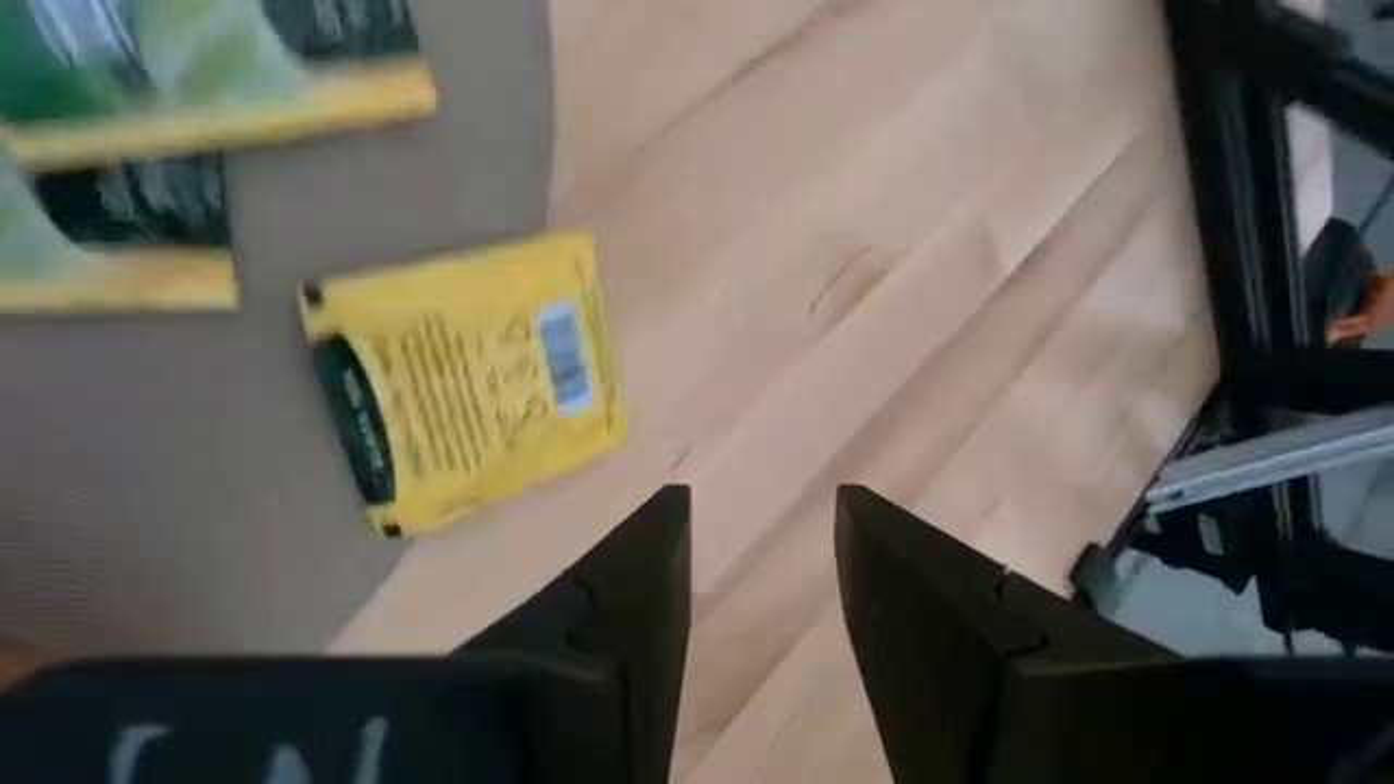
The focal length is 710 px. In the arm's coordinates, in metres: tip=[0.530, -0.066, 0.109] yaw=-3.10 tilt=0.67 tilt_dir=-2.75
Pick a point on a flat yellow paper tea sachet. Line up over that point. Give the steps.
Flat yellow paper tea sachet: pixel (465, 380)
Going straight down, the gripper lands at: (519, 431)
Error right in the picture: about -0.014 m
Error up in the picture: about 0.016 m
Picture right, in the arm's axes = (cos(yaw), sin(yaw)) = (cos(-3.10), sin(-3.10)) = (-0.999, -0.042)
Picture up, in the arm's axes = (-sin(yaw), cos(yaw)) = (0.042, -0.999)
Move = error right * picture right + error up * picture up = -0.014 * (-0.999, -0.042) + 0.016 * (0.042, -0.999) = (0.015, -0.015) m
New position = tip + move = (0.530, -0.066) + (0.015, -0.015) = (0.545, -0.081) m
Distance to move = sqrt(0.015^2 + (-0.015)^2) = 0.021 m
Lined up before moving (within 0.02 m)? 0.021 >= 0.02, so no
